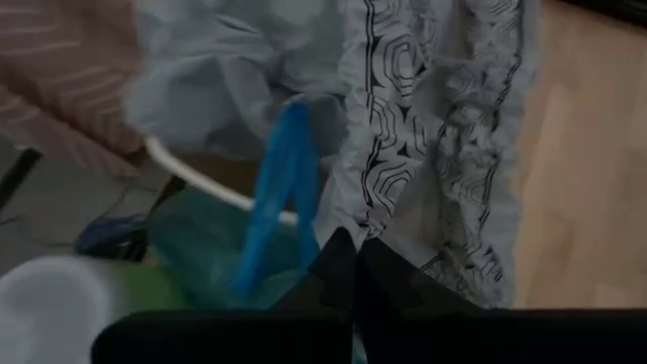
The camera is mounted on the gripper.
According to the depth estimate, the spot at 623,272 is 46.4 cm from the camera.
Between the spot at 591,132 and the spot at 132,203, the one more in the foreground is the spot at 591,132.
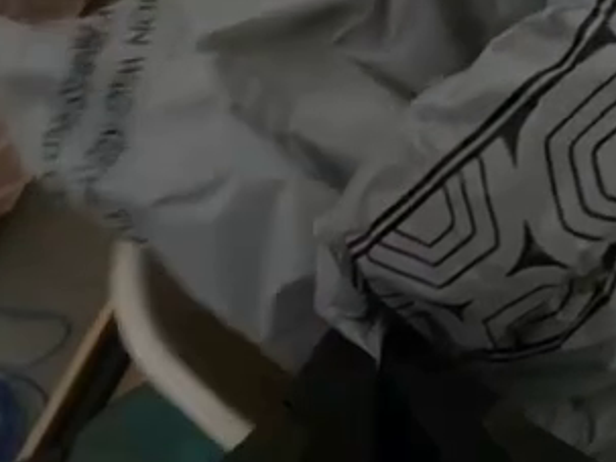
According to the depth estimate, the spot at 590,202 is 10.5 cm from the camera.
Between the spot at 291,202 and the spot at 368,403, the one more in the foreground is the spot at 368,403.
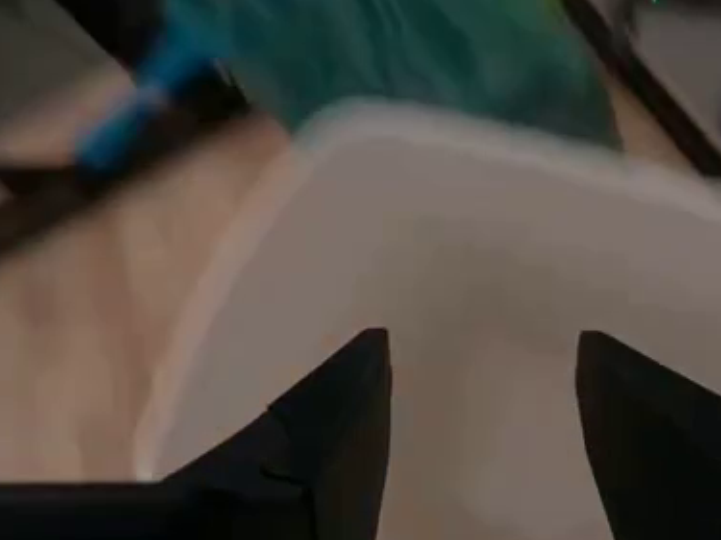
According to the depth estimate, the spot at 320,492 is 6.1 cm from the camera.
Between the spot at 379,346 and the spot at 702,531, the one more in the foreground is the spot at 702,531.
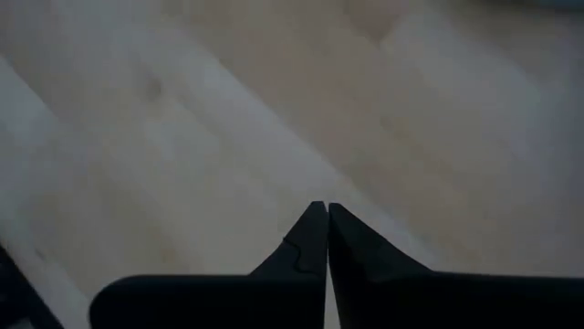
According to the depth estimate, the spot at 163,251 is 22.9 cm from the camera.
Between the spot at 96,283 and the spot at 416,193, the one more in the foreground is the spot at 416,193.
